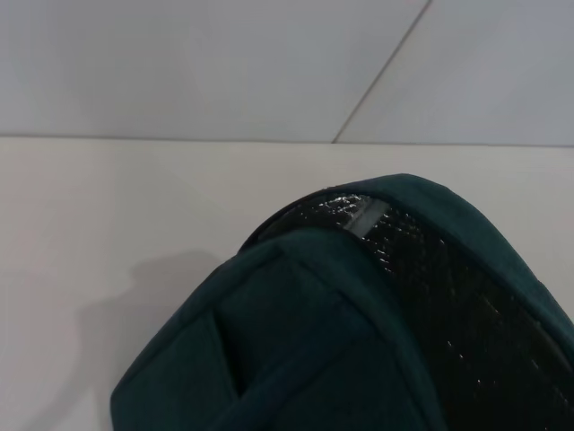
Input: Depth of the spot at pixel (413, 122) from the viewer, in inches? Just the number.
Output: 22.0
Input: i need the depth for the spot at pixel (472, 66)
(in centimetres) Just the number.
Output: 51.0
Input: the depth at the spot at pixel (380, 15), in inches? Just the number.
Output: 16.4
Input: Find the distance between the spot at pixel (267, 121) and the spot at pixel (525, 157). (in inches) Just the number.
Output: 15.0
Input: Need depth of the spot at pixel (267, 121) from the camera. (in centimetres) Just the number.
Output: 47.7
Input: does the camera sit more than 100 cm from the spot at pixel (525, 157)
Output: no
